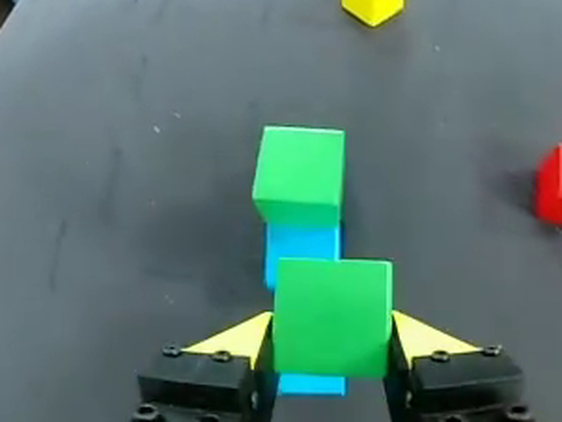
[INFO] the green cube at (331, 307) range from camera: 9.2 cm
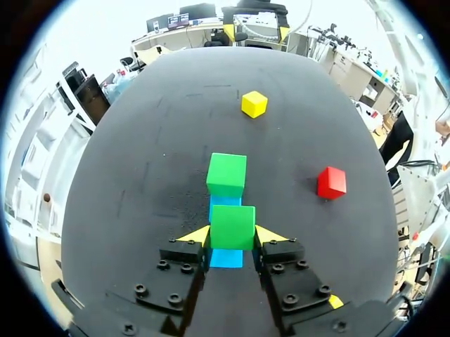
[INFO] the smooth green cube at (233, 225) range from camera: 9.1 cm
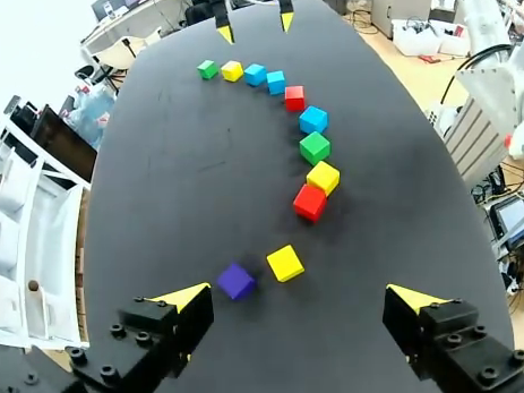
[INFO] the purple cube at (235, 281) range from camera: 25.4 cm
